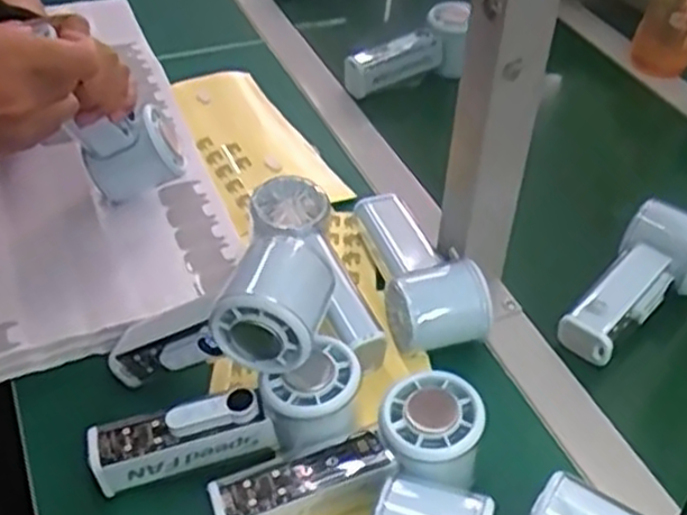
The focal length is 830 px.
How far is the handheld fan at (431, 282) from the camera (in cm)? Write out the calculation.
Endpoints: (392, 193), (439, 348)
Actual size: about 11.7 cm
Apparent size = sqrt((439 - 392)^2 + (348 - 193)^2) = 162 px
Depth = focal length * actual size / apparent size = 830 * 11.7 / 162 = 59.9 cm
